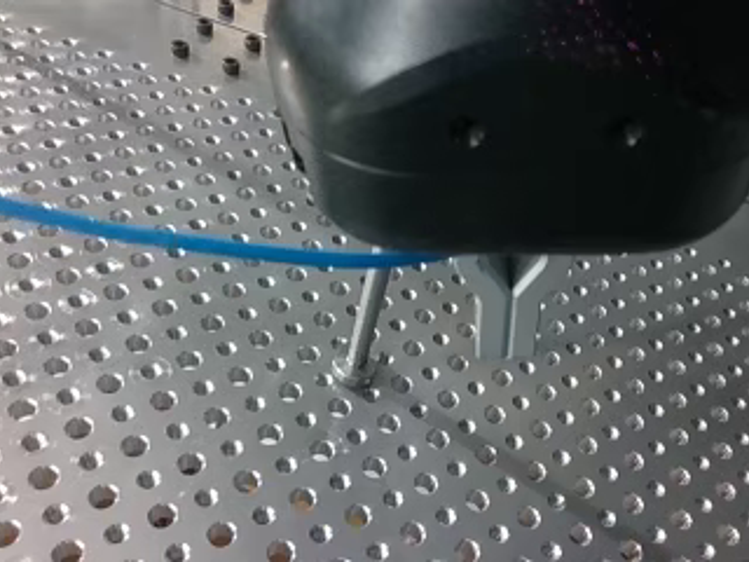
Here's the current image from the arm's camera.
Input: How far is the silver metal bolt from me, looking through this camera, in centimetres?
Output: Close to 28 cm.
